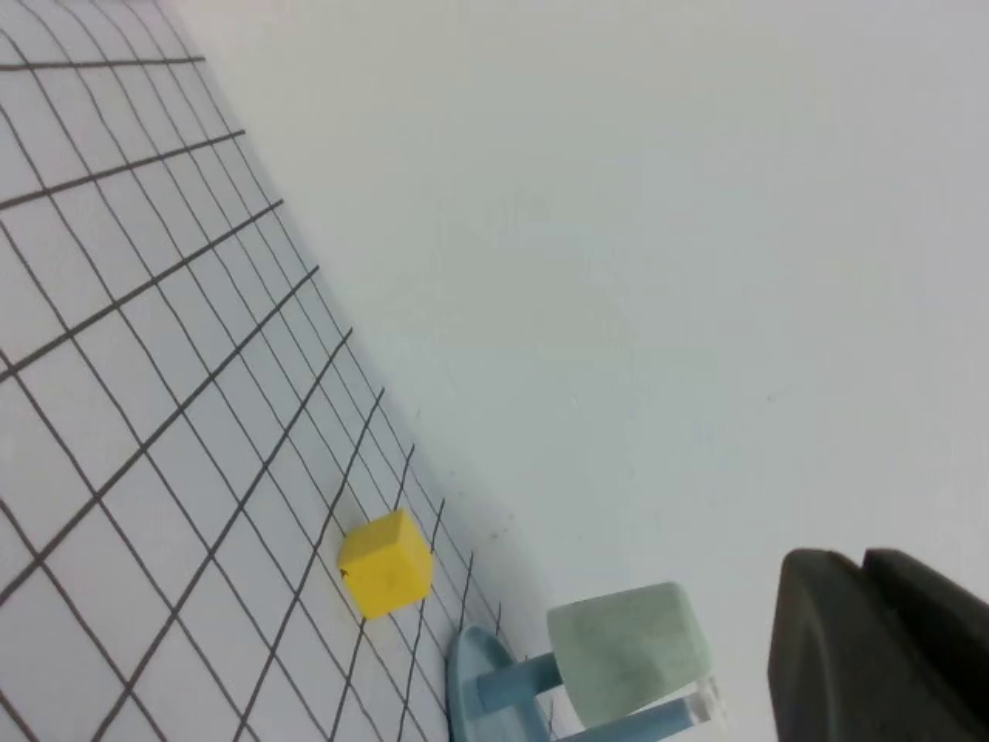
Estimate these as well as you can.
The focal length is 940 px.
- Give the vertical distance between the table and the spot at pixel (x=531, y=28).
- 7.9in.
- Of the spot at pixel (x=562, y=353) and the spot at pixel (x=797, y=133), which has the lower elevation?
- The spot at pixel (x=562, y=353).
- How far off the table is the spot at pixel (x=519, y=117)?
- 6.7in.
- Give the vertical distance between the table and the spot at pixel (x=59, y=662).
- 0.0in.
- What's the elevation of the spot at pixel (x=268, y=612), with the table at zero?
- 0.0in.
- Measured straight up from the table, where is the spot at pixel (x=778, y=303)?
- 11.1in.
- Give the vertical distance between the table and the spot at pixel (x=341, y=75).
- 3.0in.
